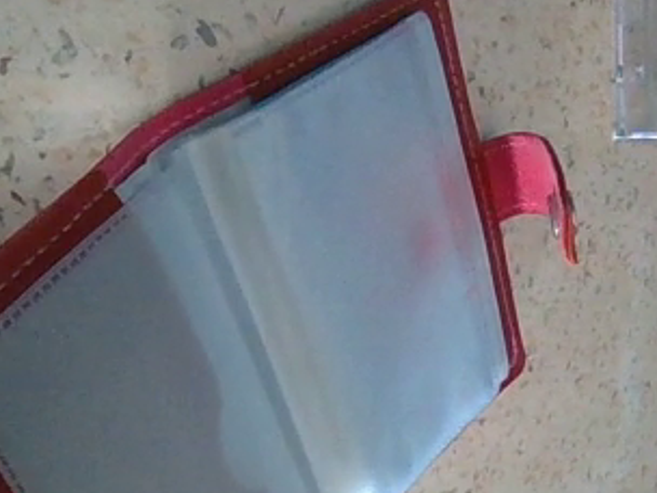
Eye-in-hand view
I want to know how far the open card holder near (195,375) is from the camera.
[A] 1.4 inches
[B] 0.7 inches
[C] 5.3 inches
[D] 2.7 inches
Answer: [C] 5.3 inches
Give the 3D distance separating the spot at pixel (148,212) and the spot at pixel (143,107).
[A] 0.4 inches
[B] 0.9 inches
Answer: [B] 0.9 inches
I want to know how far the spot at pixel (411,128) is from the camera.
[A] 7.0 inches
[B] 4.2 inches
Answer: [A] 7.0 inches
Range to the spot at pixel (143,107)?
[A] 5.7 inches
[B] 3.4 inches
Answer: [A] 5.7 inches
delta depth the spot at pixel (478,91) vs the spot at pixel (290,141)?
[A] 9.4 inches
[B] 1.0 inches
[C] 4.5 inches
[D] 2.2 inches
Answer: [D] 2.2 inches
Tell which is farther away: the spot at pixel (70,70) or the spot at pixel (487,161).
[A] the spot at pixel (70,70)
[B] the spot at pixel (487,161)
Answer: [B] the spot at pixel (487,161)
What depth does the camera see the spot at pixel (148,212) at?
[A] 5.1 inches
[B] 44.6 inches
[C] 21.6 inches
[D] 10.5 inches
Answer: [A] 5.1 inches
